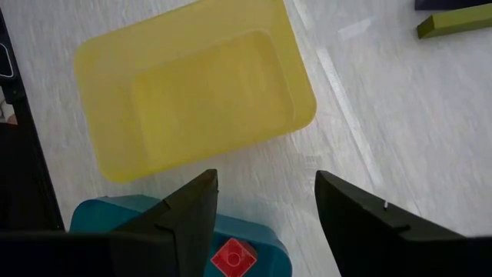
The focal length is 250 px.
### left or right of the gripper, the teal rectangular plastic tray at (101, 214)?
left

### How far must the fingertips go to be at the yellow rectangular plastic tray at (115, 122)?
236 mm

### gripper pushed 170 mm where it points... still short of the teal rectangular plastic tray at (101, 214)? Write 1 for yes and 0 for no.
0

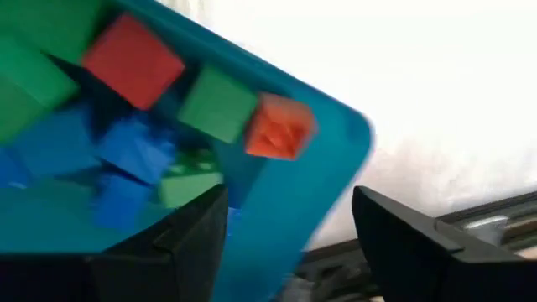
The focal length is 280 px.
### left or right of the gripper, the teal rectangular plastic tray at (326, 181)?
right

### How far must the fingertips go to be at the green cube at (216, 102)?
61 mm

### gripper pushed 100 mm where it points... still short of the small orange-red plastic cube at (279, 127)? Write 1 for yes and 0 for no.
0

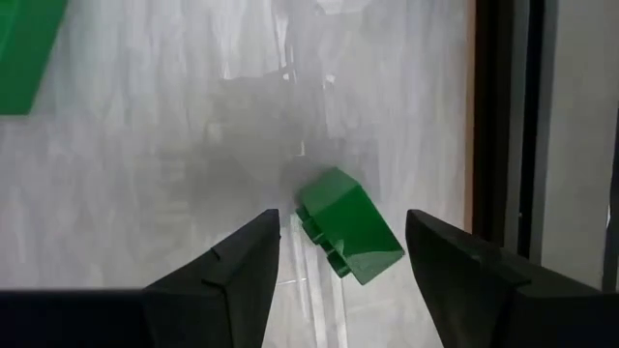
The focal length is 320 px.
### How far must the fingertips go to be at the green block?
3 mm

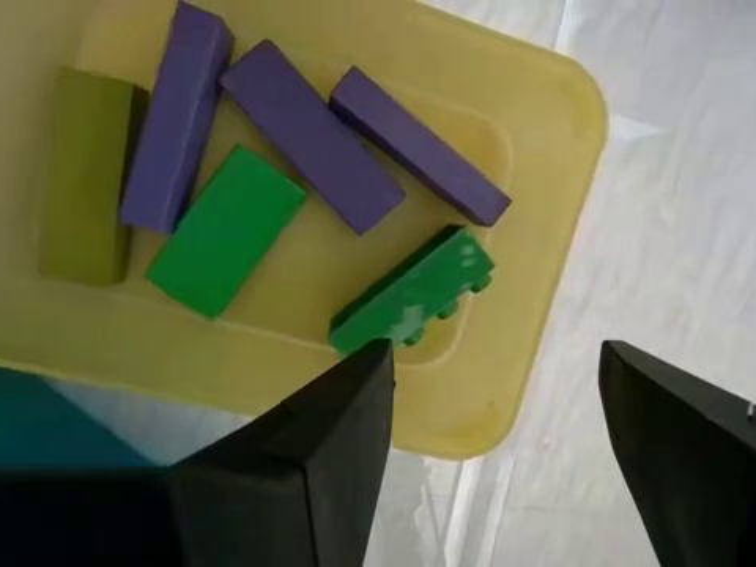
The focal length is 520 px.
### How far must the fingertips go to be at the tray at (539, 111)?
150 mm

